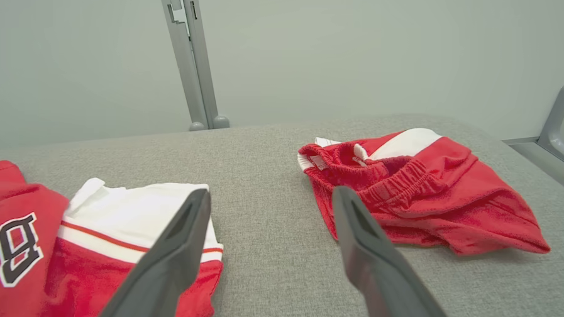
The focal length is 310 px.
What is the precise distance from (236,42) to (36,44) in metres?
0.422

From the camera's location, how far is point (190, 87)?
70.7cm

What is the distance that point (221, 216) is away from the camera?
0.897 ft

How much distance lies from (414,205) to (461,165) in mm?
81

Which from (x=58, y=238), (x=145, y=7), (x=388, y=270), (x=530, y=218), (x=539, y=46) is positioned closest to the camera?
(x=388, y=270)

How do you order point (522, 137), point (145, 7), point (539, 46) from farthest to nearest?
point (522, 137) → point (539, 46) → point (145, 7)

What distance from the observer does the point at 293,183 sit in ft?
1.024

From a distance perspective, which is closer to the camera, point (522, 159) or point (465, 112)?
point (522, 159)

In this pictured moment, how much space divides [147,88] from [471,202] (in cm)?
66.7

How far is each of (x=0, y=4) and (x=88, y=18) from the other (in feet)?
0.570

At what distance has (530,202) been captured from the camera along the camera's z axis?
291 millimetres

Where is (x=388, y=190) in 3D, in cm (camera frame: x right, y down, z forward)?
(7.5, 2.3, 22.3)

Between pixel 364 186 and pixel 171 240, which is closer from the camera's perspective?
pixel 171 240

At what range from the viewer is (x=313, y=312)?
0.201 meters

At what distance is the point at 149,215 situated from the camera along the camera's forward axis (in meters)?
0.234

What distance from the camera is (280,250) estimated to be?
0.241 m

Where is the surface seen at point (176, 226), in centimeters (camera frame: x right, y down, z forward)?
(-3.0, 1.9, 8.5)

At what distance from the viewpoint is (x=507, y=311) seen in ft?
0.663

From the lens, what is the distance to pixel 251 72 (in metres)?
0.716

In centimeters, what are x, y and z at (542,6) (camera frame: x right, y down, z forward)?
(57.8, -33.7, 70.9)

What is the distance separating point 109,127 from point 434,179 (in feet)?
2.398

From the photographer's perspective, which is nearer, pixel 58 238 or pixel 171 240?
pixel 171 240
